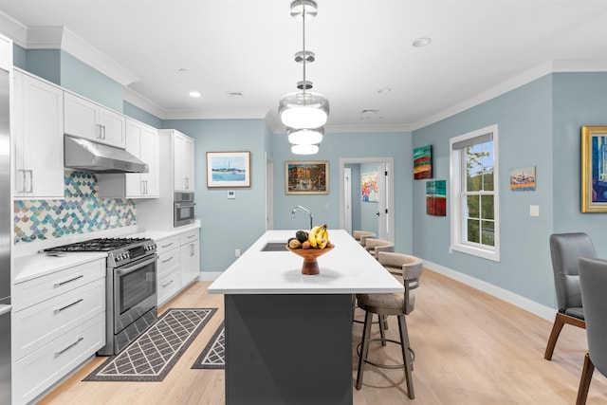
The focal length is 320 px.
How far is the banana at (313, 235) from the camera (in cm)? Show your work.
Opposite edges: (316, 225), (314, 247)
Actual size ≈ 11.9 cm
Apparent size = √((316 - 314)² + (247 - 225)²) = 22 px
Depth = focal length · actual size / apparent size = 320 · 11.9 / 22 = 173.1 cm
